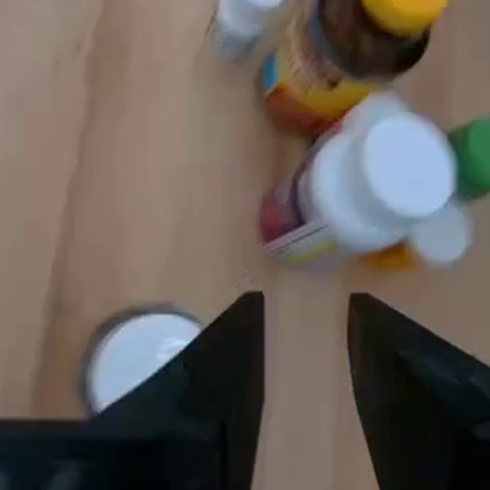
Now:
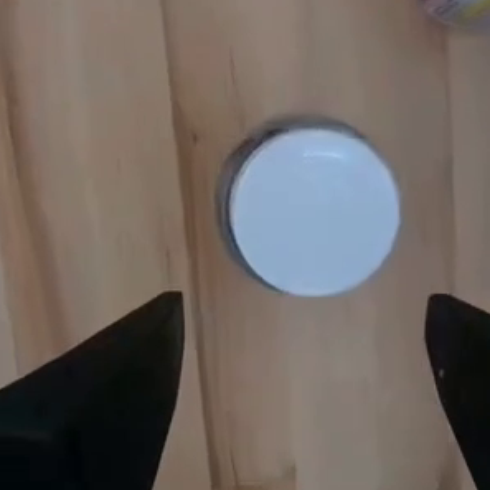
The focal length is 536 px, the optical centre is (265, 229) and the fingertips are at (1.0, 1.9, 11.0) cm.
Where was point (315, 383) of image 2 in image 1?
out of view
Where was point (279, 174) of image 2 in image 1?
[140, 346]
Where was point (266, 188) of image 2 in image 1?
[123, 361]
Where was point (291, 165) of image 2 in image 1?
[150, 341]
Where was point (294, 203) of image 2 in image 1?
[145, 370]
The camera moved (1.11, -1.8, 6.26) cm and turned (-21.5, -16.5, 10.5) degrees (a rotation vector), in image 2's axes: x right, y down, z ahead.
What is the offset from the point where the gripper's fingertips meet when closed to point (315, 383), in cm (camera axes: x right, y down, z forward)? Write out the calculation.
In image 1: out of view, so can't triangulate
Depth by eye ≈ 29.9 cm
Right of the camera = (x - centre x) * depth / focal length = (315 - 265) * 29.9 / 536 = 2.8 cm
Down from the camera = (y - centre y) * depth / focal length = (383 - 229) * 29.9 / 536 = 8.6 cm
From the fingertips = (right, down, depth) - fingertips = (2.8, 8.6, 29.9) - (1.0, 1.9, 11.0) = (1.8, 6.7, 18.9) cm
Between the fingers? no
